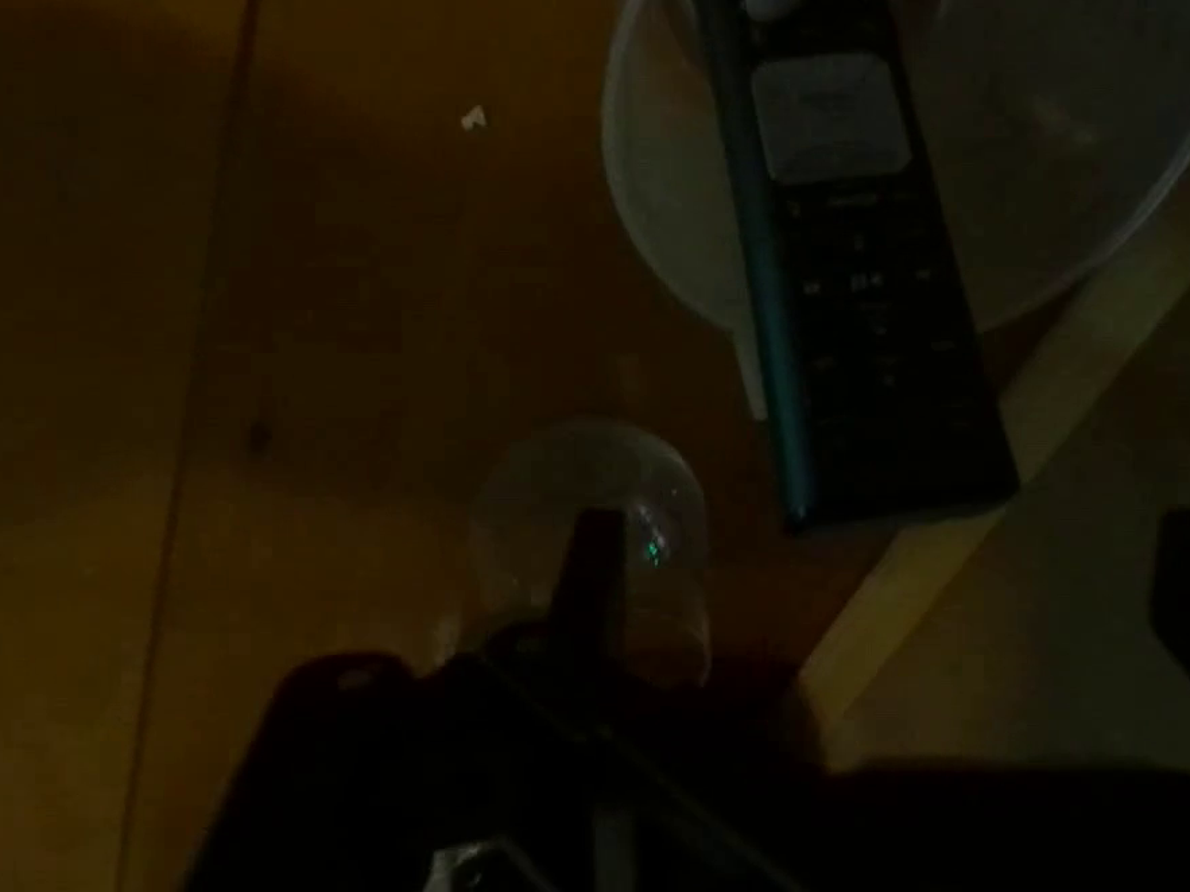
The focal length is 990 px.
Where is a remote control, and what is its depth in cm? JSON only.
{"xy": [886, 425], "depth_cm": 21.2}
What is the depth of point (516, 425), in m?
0.398
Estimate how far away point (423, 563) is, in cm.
43.8
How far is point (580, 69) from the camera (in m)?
0.314
